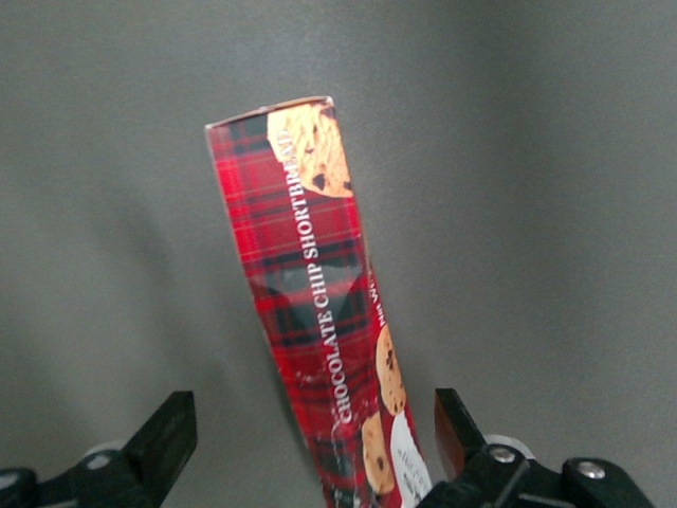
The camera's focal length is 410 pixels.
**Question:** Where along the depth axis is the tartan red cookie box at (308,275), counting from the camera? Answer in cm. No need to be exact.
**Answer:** Around 15 centimetres

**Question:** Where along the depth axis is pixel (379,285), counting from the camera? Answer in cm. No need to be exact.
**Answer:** Around 22 centimetres

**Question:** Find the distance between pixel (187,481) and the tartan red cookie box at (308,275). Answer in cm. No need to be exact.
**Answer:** Around 16 centimetres

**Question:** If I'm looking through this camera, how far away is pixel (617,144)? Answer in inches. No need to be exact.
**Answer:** Around 9 inches

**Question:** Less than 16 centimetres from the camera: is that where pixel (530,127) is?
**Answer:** No

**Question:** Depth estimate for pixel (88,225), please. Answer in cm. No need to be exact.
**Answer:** Around 20 centimetres

